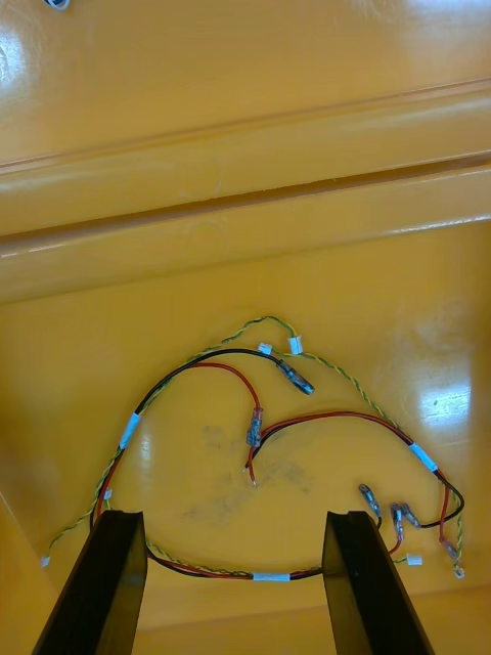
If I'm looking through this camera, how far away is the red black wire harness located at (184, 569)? 10.0 inches
